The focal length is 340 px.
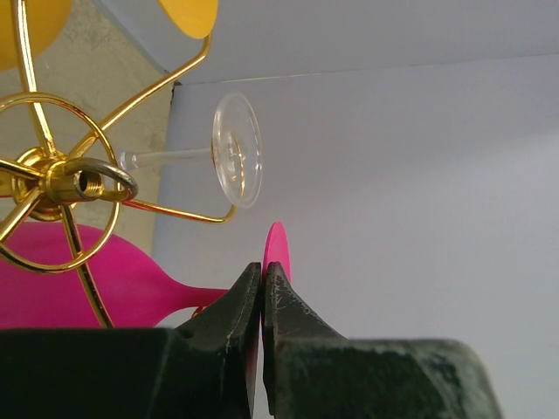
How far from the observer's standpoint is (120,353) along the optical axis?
1.25 inches

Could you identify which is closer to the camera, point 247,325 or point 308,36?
point 247,325

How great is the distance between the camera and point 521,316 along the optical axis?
0.591 metres

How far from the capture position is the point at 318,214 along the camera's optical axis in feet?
2.238

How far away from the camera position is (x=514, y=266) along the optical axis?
0.602 meters

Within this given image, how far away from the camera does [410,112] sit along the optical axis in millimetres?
680

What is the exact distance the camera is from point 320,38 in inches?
24.97

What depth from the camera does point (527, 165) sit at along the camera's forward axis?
61.9 cm

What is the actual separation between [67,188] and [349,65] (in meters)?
0.702

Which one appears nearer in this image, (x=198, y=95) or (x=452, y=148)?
(x=452, y=148)

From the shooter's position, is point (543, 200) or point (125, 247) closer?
point (125, 247)

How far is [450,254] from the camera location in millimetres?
624

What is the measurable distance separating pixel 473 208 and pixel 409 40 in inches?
13.11

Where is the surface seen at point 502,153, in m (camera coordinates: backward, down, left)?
(-0.630, -0.111, -0.410)

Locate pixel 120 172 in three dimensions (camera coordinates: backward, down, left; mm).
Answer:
(-103, -12, 50)

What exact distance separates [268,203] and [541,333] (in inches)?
21.44

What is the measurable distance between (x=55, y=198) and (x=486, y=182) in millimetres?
693
